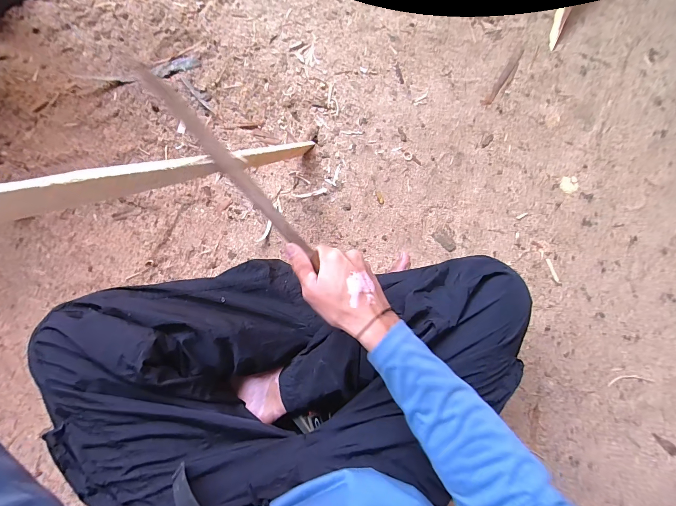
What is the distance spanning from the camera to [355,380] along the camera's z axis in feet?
1.58

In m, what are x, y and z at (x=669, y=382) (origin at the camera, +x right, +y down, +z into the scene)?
(0.659, 0.256, 0.629)

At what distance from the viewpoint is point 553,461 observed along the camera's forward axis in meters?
0.64

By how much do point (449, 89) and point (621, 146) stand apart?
0.41 metres

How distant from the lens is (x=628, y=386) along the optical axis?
0.64 metres

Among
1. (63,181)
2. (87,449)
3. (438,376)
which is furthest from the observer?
(87,449)

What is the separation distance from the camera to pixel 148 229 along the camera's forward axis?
2.021 ft

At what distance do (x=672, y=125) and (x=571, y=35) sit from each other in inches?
11.62

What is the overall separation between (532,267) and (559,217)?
132mm

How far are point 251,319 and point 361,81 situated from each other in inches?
20.94

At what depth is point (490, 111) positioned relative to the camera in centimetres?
70.5

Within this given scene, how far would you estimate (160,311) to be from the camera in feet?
1.44

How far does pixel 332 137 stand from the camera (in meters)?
0.64

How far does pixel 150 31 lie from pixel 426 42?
60.1 cm

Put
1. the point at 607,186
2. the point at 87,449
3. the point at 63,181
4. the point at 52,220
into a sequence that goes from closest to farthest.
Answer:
the point at 63,181, the point at 87,449, the point at 52,220, the point at 607,186

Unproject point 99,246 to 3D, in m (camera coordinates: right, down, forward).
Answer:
(-0.461, -0.013, 0.612)

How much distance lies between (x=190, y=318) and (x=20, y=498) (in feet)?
0.79

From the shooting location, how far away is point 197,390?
17.02 inches

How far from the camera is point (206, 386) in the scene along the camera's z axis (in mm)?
446

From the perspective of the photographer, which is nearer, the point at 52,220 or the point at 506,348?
the point at 506,348

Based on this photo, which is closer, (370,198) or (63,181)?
(63,181)

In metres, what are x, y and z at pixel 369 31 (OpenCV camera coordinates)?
(0.068, -0.480, 0.686)

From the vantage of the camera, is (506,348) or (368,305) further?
(506,348)
